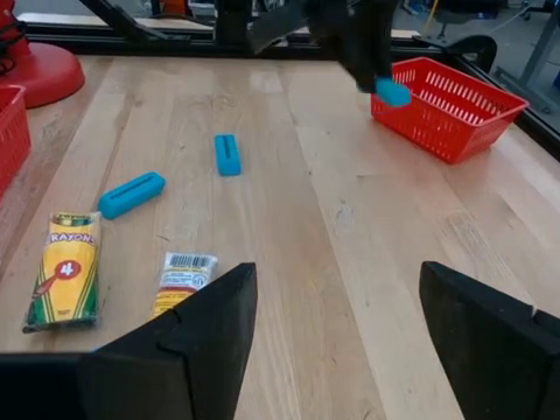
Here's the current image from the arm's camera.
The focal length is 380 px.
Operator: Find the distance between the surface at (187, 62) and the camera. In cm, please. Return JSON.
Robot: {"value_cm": 57.1}
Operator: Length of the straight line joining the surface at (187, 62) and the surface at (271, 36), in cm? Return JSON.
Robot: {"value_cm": 32.1}
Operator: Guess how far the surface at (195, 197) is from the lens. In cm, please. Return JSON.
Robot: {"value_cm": 34.0}
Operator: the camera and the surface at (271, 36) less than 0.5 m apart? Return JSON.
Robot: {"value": true}
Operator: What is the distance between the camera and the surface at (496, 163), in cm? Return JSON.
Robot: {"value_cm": 41.0}
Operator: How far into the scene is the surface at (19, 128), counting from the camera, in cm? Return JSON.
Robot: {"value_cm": 34.8}
